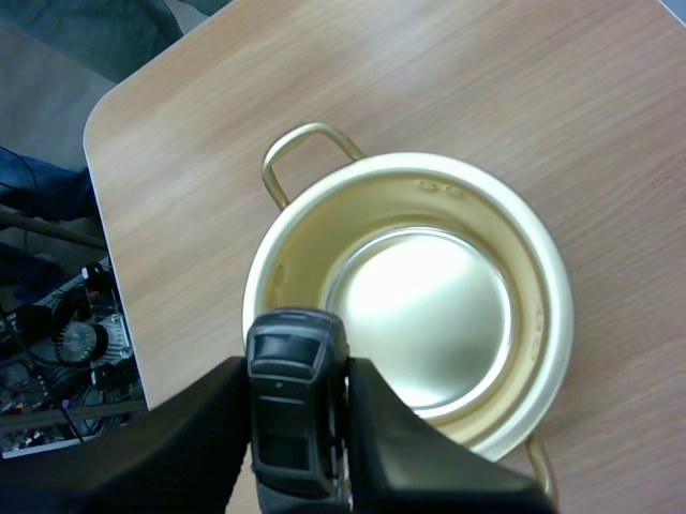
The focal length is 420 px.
Question: Figure out whether the open gold pot at (536, 269) or the dark toy car at (295, 411) is nearer the camera.
Answer: the dark toy car

Question: quick q: point (426, 197) under 170mm from the cam? (Y/N)
Answer: N

Question: Not the pixel distance, the real one: how far is the dark toy car at (295, 411) from point (650, 381)?
Answer: My estimate is 215mm.

Question: Which has more distance from the camera: point (473, 198) or point (49, 245)?
Answer: Point (49, 245) is further away.

Question: Relative to point (268, 443), how far back does point (650, 381) sit?
Answer: Roughly 116mm farther from the camera.

Question: Out of point (117, 357) and point (66, 141), which is closer in?
Answer: Point (117, 357) is nearer the lens.

